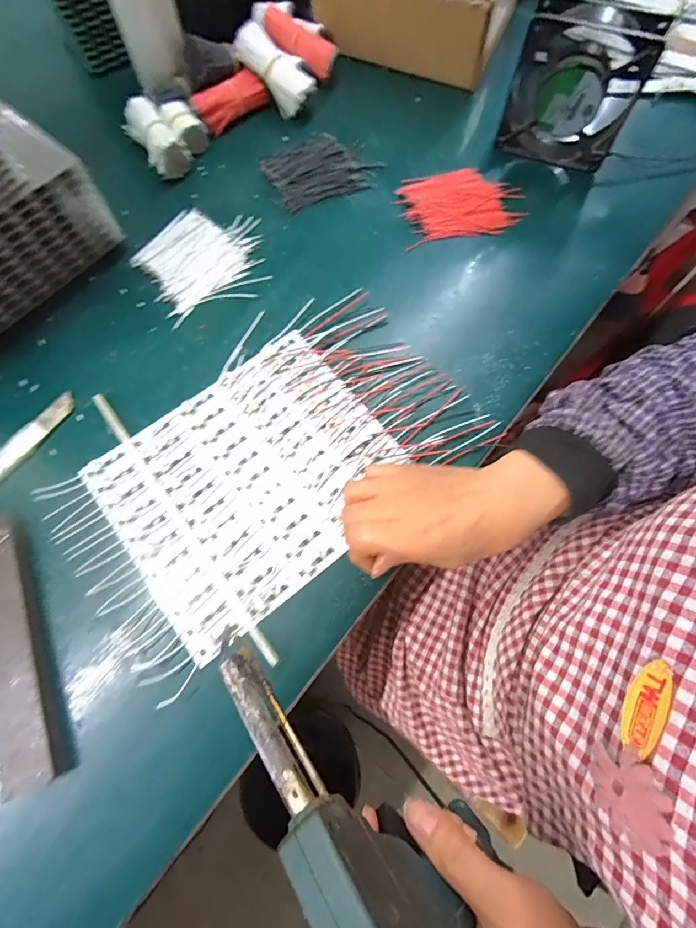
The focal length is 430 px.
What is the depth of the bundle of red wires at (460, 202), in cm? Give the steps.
Opposite edges: (405, 217), (519, 192)
Actual size ≈ 12.7 cm
Apparent size = √((519 − 405)² + (217 − 192)²) = 117 px
Distance = focal length × actual size ÷ apparent size = 430 × 12.7 ÷ 117 = 46.7 cm
